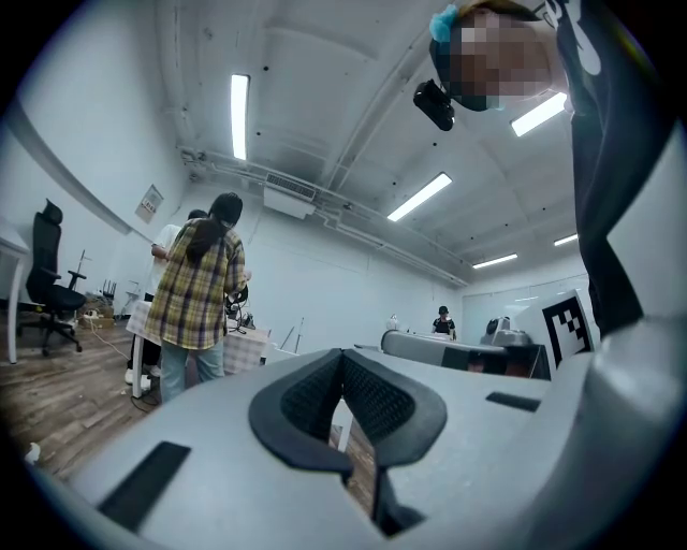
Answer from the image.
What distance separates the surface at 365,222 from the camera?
3.70m
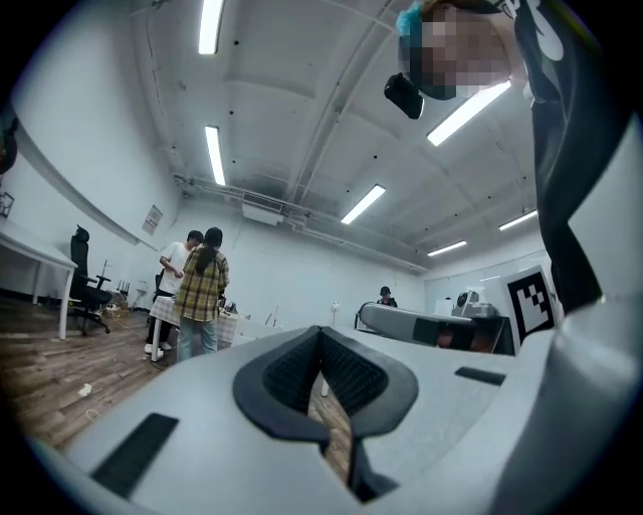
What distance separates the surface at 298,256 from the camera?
3.83m
